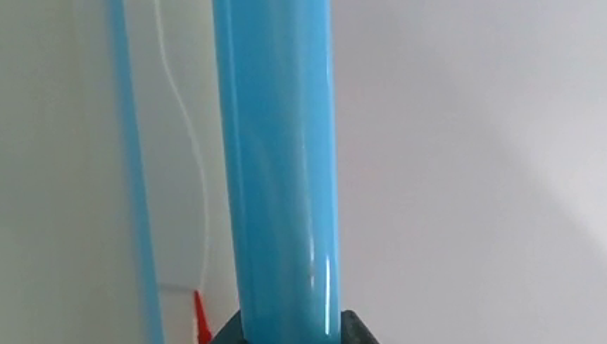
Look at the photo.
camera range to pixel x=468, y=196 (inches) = 29.4
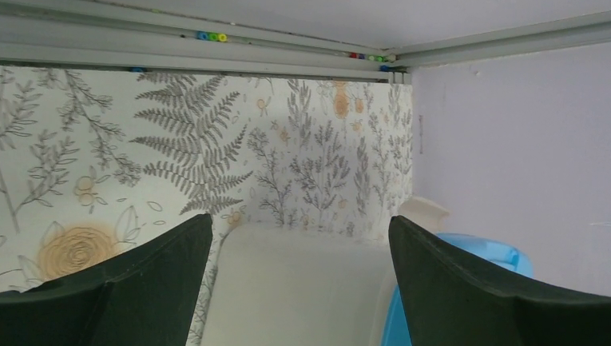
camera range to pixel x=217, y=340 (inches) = 10.5
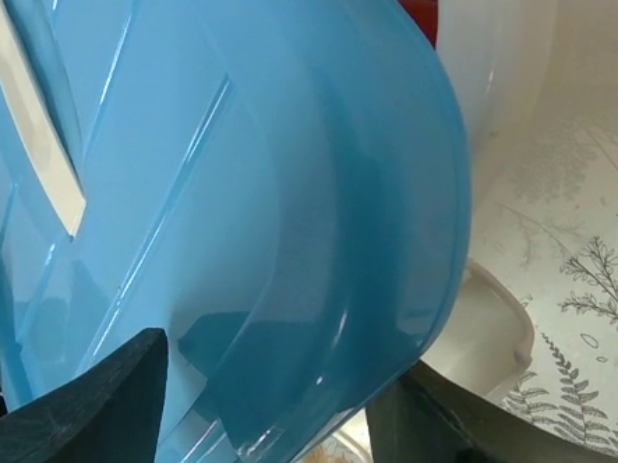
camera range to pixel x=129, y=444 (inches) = 4.1
